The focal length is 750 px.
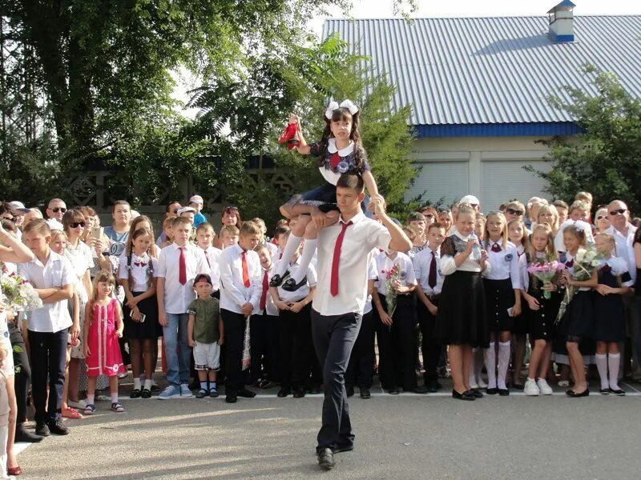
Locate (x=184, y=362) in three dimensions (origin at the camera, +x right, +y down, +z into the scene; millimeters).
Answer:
(-1522, 1369, 8406)

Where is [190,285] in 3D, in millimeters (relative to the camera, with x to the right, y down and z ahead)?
(-1480, 515, 8531)

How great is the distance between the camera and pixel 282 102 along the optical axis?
18.3 metres

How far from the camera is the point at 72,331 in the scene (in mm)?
7043

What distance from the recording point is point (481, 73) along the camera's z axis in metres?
23.3

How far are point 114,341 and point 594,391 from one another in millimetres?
5279

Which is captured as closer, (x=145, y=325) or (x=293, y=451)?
(x=293, y=451)

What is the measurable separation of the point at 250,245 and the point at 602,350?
413 centimetres

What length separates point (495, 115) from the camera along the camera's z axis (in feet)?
66.9

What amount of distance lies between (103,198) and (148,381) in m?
11.5

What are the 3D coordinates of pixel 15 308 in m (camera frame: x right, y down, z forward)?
(-2.30, 0.52, 5.65)

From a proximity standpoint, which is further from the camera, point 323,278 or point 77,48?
point 77,48

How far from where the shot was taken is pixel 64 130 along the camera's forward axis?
1744 cm

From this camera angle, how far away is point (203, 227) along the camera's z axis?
9.23 meters

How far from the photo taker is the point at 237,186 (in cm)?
1789

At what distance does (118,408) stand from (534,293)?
15.5 ft

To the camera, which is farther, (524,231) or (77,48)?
(77,48)

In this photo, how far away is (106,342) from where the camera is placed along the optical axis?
7594mm

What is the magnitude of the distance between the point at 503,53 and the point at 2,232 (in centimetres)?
2165

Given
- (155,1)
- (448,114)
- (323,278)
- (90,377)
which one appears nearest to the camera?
(323,278)

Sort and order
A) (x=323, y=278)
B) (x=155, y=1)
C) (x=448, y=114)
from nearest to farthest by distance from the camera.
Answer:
(x=323, y=278)
(x=155, y=1)
(x=448, y=114)

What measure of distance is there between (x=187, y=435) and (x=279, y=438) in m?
0.82

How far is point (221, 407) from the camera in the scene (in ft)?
25.2
